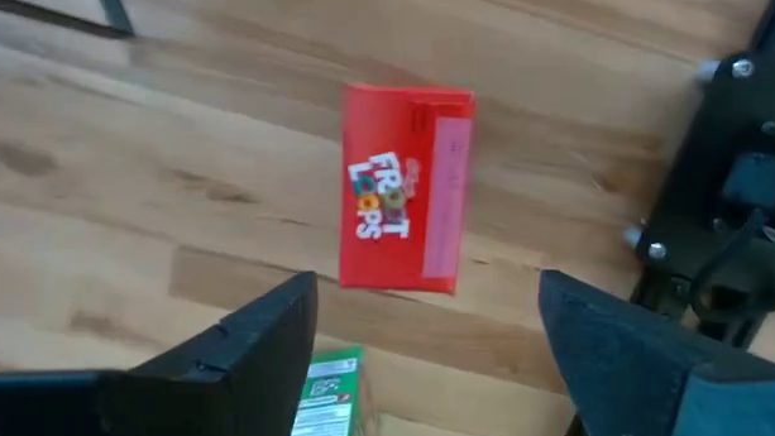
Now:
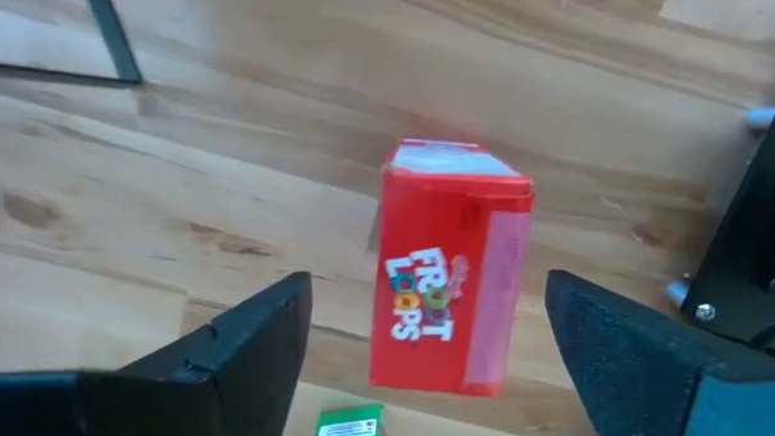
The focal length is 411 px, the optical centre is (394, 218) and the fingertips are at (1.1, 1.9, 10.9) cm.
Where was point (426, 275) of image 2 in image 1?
[384, 177]
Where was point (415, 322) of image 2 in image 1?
[376, 222]
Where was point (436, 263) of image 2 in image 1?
[392, 166]
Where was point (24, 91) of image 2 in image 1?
[21, 41]
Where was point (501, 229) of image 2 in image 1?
[447, 133]
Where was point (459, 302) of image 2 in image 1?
[414, 202]
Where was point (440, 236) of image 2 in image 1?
[394, 141]
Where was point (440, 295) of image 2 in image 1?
[397, 195]
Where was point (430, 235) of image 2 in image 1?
[385, 140]
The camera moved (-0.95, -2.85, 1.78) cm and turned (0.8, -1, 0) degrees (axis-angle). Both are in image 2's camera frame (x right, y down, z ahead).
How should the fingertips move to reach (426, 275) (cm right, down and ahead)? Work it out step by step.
Same point in image 1: (384, 177)
Lens distortion: small
Corrected for the turn = (384, 177) rotated by (-0.8, 1, 0) degrees = (391, 183)
Disparity in y = 183 - 275 = -92 px
Pixels from centre = 183 - 218 = -35 px
Depth = (focal length * move down - pixels from centre * move ahead) / disparity = (411 * (-2.85) - (-35) * 1.78) / (-92) = (-1171.35 - (-62.3)) / (-92) = -1109.05 / (-92) = 12.1 cm
Right of the camera = (x - centre x) * depth / focal length = (426 - 394) * 12.1 / 411 = 0.9 cm
Down from the camera = (y - centre y) * depth / focal length = (275 - 218) * 12.1 / 411 = 1.7 cm
From the fingertips = (right, down, depth) - fingertips = (0.9, 1.7, 12.1) - (1.1, 1.9, 10.9) = (-0.2, -0.2, 1.2) cm
Would the fingertips close on that exact spot? maybe
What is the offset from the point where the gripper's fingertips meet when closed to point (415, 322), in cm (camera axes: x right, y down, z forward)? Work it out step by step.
Same point in image 1: (376, 222)
Lens distortion: small
Corrected for the turn = (376, 222) rotated by (-0.8, 1, 0) degrees = (383, 228)
Disparity in y = 228 - 322 = -94 px
Pixels from centre = 228 - 218 = 10 px
Depth = (focal length * move down - pixels from centre * move ahead) / disparity = (411 * (-2.85) - 10 * 1.78) / (-94) = (-1171.35 - 17.8) / (-94) = -1189.15 / (-94) = 12.7 cm
Right of the camera = (x - centre x) * depth / focal length = (415 - 394) * 12.7 / 411 = 0.6 cm
Down from the camera = (y - centre y) * depth / focal length = (322 - 218) * 12.7 / 411 = 3.2 cm
From the fingertips = (right, down, depth) - fingertips = (0.6, 3.2, 12.7) - (1.1, 1.9, 10.9) = (-0.5, 1.3, 1.8) cm
Would the fingertips close on that exact spot? no
